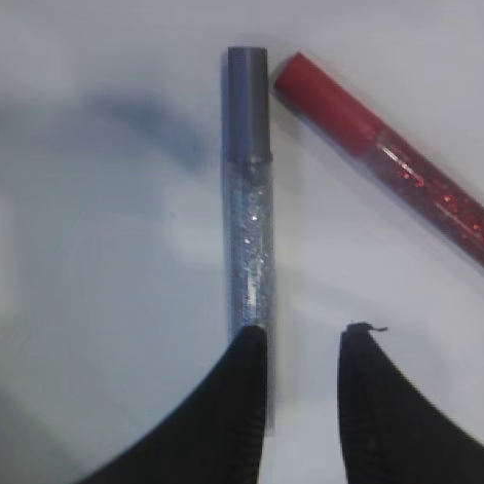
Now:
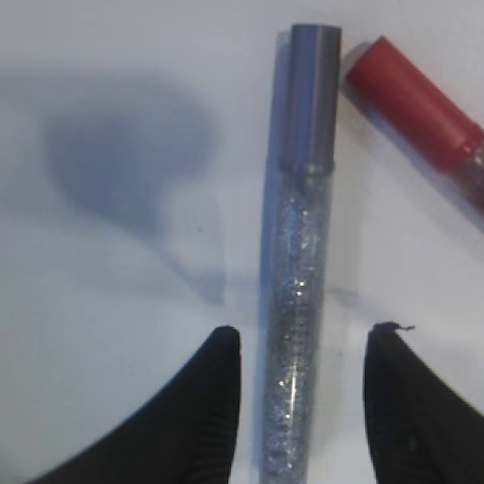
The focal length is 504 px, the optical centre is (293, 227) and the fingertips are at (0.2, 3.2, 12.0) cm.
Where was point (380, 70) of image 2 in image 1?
[299, 79]
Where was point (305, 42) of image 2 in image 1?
[238, 62]
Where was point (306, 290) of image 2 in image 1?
[257, 257]
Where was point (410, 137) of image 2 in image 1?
[328, 129]
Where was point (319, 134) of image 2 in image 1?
[255, 132]
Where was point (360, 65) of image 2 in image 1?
[284, 75]
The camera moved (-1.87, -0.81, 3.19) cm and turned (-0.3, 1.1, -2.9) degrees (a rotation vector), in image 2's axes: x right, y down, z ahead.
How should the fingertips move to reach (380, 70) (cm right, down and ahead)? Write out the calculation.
Match in image 1: (299, 79)
Lens distortion: small
With the camera's turn undone = (299, 79) rotated by (0.3, -1.1, 2.9) degrees = (297, 76)
Shift in x = 297 − 380 = -83 px
Pixels from centre = 297 − 293 = 4 px
Depth = (focal length × move right − pixels from centre × move ahead) / shift = (504 × (-1.87) − 4 × 3.19) / (-83) = (-942.48 − 12.76) / (-83) = -955.24 / (-83) = 11.5 cm
Right of the camera = (x − centre x) × depth / focal length = (380 − 293) × 11.5 / 504 = 2.0 cm
Down from the camera = (y − centre y) × depth / focal length = (70 − 227) × 11.5 / 504 = -3.6 cm
From the fingertips = (right, down, depth) − fingertips = (2.0, -3.6, 11.5) − (0.2, 3.2, 12.0) = (1.8, -6.8, -0.5) cm
If I closed now, would that point be between the fingertips? no
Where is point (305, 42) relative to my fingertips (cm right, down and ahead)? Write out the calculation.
Match in image 1: (238, 62)
Lens distortion: small
With the camera's turn undone = (238, 62) rotated by (0.3, -1.1, 2.9) degrees = (237, 56)
Shift in x = 237 − 305 = -68 px
Pixels from centre = 237 − 293 = -56 px
Depth = (focal length × move right − pixels from centre × move ahead) / shift = (504 × (-1.87) − (-56) × 3.19) / (-68) = (-942.48 − (-178.64)) / (-68) = -763.84 / (-68) = 11.2 cm
Right of the camera = (x − centre x) × depth / focal length = (305 − 293) × 11.2 / 504 = 0.3 cm
Down from the camera = (y − centre y) × depth / focal length = (42 − 227) × 11.2 / 504 = -4.1 cm
From the fingertips = (right, down, depth) − fingertips = (0.3, -4.1, 11.2) − (0.2, 3.2, 12.0) = (0.1, -7.3, -0.8) cm
If I closed now, would that point be between the fingertips? no
